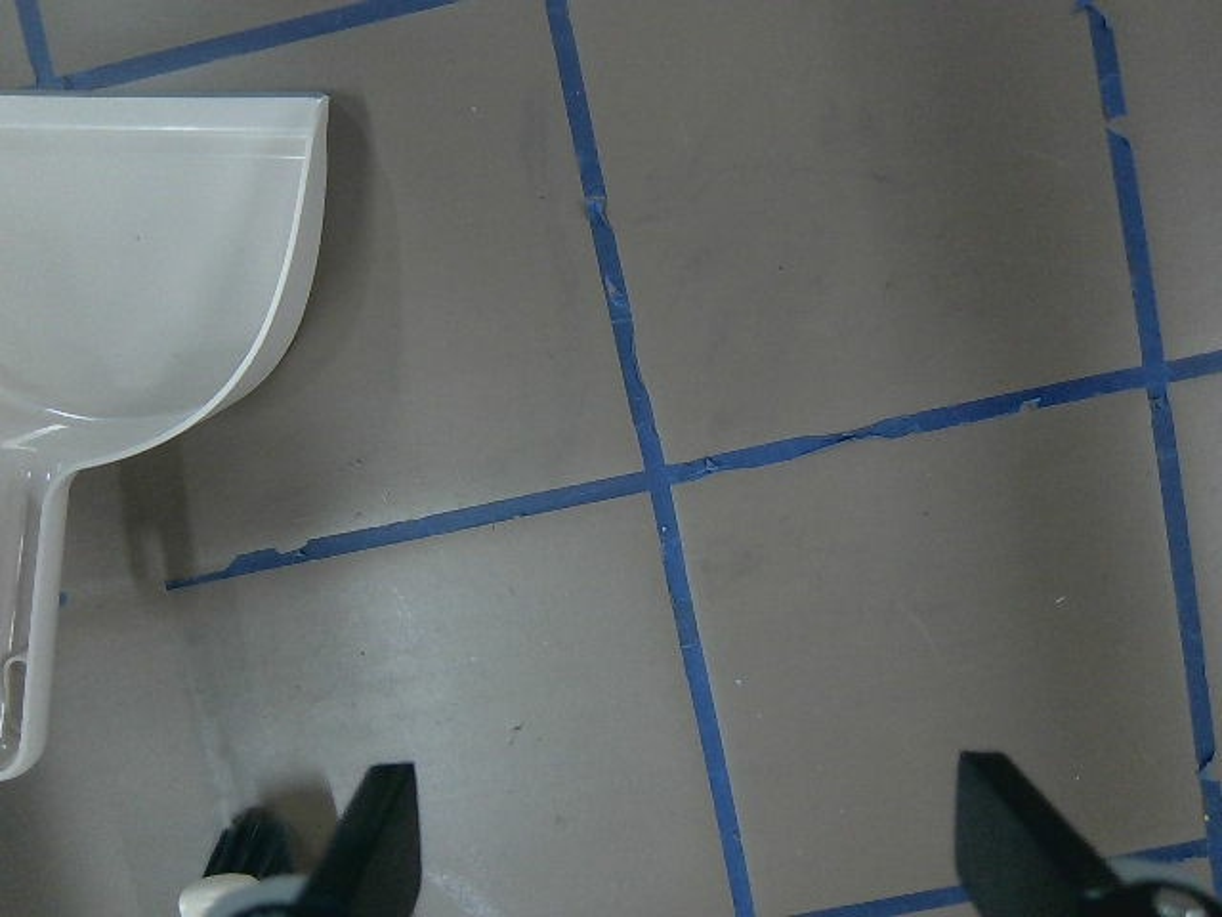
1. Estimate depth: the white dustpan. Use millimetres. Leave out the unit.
423
